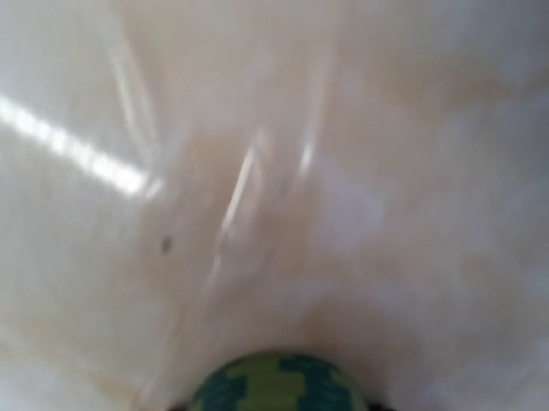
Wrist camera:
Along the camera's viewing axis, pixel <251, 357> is 9 cm out.
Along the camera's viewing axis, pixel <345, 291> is 8 cm out.
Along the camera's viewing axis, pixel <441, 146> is 7 cm out.
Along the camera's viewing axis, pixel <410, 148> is 7 cm out.
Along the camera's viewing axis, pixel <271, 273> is 8 cm out.
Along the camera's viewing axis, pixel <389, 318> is 8 cm out.
